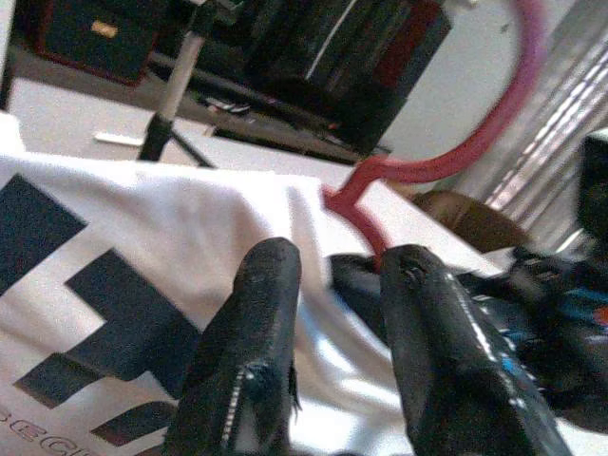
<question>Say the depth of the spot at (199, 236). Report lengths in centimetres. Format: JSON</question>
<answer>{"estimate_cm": 11.7}</answer>
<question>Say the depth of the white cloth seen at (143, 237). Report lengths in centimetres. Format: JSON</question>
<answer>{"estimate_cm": 11.8}</answer>
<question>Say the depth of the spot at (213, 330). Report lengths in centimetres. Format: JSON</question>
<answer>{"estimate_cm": 6.7}</answer>
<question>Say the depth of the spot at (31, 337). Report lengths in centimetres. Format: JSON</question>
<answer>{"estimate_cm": 12.7}</answer>
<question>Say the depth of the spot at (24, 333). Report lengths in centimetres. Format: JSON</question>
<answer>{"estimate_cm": 12.6}</answer>
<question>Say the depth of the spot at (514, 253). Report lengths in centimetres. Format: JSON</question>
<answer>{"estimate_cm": 19.2}</answer>
